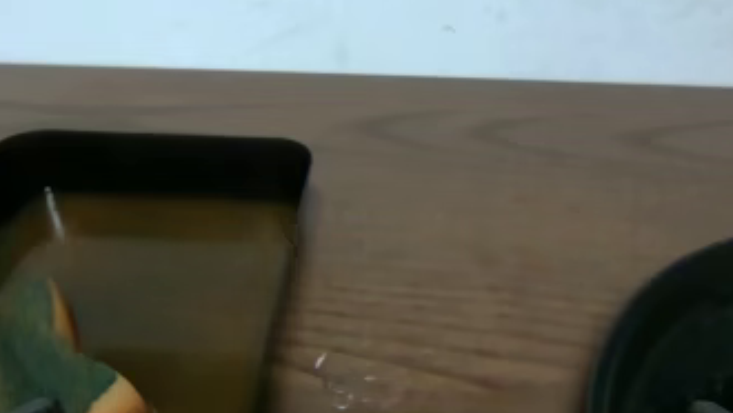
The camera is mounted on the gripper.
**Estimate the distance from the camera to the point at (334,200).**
About 449 mm

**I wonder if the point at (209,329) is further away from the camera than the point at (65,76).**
Nope

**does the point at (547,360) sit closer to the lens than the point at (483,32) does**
Yep

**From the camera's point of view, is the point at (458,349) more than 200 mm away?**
Yep

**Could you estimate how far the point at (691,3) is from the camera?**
About 562 mm

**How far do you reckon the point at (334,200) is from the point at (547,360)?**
About 171 mm

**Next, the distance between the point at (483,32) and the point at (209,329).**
About 358 mm

